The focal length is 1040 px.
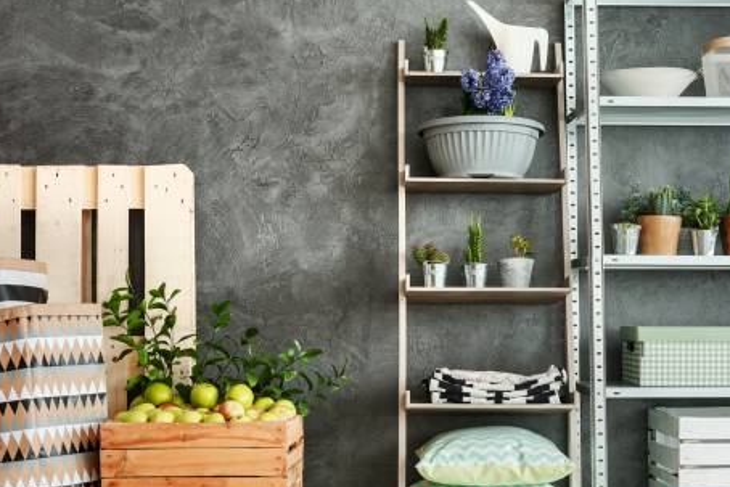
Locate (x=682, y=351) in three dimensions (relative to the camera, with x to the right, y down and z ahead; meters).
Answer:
(1.11, 0.38, 3.56)

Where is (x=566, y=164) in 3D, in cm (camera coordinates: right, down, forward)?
(76, -30, 390)

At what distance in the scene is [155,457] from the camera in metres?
3.12

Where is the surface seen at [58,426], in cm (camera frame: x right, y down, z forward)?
(-90, 54, 307)

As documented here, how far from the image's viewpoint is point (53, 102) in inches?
160

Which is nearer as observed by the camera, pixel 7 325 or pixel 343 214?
pixel 7 325

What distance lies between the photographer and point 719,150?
13.3 feet

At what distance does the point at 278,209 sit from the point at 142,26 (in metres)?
0.88

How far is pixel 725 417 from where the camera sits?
11.9 feet

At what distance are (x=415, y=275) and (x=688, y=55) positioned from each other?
1381 millimetres

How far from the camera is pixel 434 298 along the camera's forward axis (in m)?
3.85

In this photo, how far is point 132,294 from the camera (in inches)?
149

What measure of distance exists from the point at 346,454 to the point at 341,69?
1.48 m

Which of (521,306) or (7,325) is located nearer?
(7,325)

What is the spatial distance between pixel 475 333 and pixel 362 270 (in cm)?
50

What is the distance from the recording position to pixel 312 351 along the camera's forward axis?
141 inches

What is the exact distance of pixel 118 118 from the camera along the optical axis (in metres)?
4.06

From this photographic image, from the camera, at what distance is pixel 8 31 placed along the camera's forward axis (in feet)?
13.4

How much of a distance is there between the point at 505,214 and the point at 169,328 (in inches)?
53.6

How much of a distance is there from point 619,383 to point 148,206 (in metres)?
1.83

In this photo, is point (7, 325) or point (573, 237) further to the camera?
point (573, 237)
